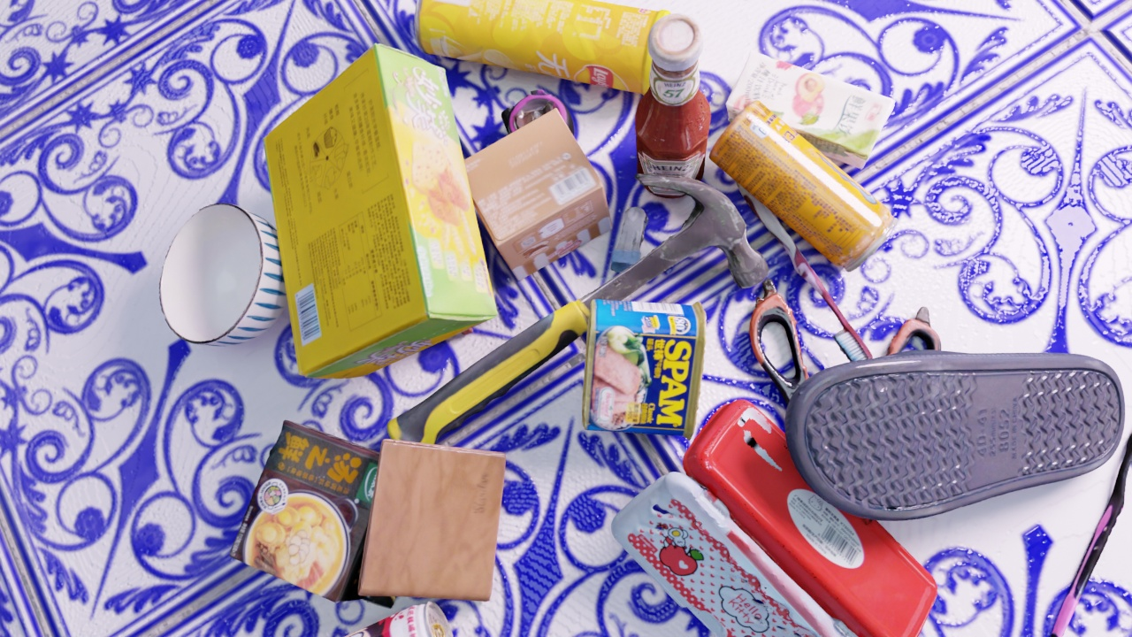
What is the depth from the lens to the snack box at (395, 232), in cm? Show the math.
Edge pixels: (344, 70), (408, 357)
Actual size across the view ≈ 22.5 cm
Apparent size = √((408 - 344)² + (357 - 70)²) = 294 px
Focal length ≈ 810 px
Depth = focal length · actual size / apparent size = 810 · 22.5 / 294 = 62.0 cm
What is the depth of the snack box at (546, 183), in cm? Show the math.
Edge pixels: (503, 136), (569, 253)
Actual size across the view ≈ 10.8 cm
Apparent size = √((569 - 503)² + (253 - 136)²) = 134 px
Depth = focal length · actual size / apparent size = 810 · 10.8 / 134 = 65.3 cm
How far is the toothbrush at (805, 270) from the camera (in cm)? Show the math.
Edge pixels: (745, 189), (860, 360)
Actual size across the view ≈ 16.3 cm
Apparent size = √((860 - 745)² + (360 - 189)²) = 206 px
Depth = focal length · actual size / apparent size = 810 · 16.3 / 206 = 64.1 cm
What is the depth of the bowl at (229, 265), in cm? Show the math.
Edge pixels: (222, 203), (222, 344)
Actual size across the view ≈ 11.8 cm
Apparent size = 344 - 203 = 141 px
Depth = focal length · actual size / apparent size = 810 · 11.8 / 141 = 67.8 cm
